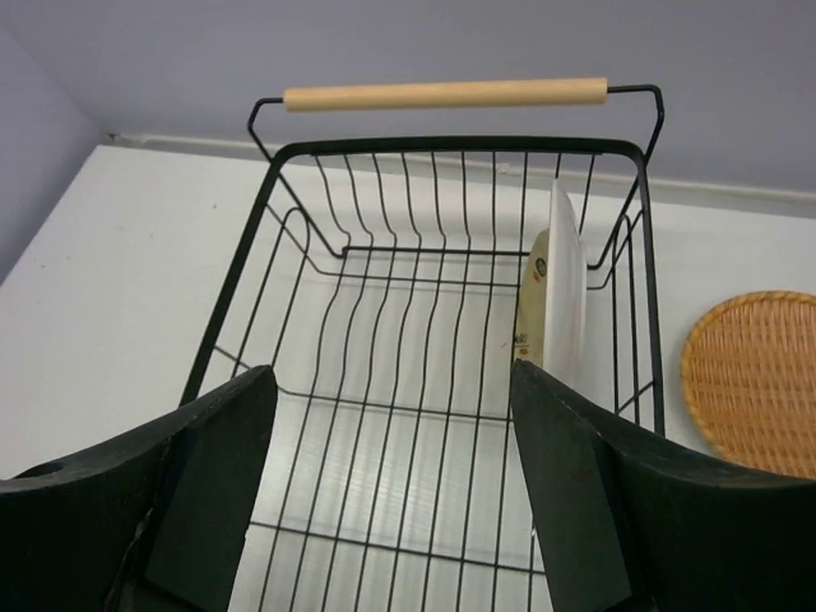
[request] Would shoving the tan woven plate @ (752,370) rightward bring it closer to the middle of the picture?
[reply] No.
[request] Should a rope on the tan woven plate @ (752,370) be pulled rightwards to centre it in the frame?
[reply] No.
